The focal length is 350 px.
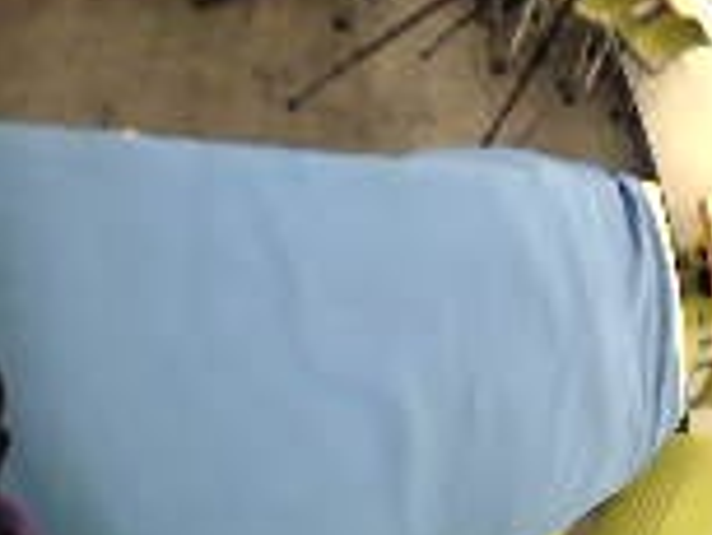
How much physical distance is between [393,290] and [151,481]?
22.8 centimetres

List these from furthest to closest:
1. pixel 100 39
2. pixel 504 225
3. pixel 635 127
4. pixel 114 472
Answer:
pixel 635 127 > pixel 100 39 > pixel 504 225 > pixel 114 472

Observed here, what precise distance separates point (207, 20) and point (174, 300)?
1121 mm

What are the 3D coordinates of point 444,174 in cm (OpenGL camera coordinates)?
(8.4, 8.7, -31.7)

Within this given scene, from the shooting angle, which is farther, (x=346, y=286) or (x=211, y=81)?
(x=211, y=81)

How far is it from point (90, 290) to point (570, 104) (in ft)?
6.86

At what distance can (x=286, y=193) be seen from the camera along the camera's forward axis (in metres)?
0.26

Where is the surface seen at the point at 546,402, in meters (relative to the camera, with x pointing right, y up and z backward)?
(0.194, -0.148, -0.331)

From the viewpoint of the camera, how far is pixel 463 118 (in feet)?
4.18

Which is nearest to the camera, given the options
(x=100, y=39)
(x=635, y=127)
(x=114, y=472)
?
(x=114, y=472)

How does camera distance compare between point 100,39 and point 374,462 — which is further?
point 100,39

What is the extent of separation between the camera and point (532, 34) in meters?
1.51

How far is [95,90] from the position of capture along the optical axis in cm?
77.1

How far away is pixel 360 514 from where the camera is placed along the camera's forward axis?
0.25 m

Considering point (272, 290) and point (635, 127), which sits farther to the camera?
point (635, 127)

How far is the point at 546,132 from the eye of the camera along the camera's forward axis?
4.740 feet

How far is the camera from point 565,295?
357 millimetres

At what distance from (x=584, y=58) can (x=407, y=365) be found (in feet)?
6.92

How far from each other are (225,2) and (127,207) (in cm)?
114.6

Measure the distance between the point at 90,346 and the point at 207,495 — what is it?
12.7cm

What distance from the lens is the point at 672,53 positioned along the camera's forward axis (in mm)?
1192

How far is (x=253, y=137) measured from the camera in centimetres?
94.8

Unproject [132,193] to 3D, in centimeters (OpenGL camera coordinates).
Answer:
(-15.7, 4.6, -21.8)
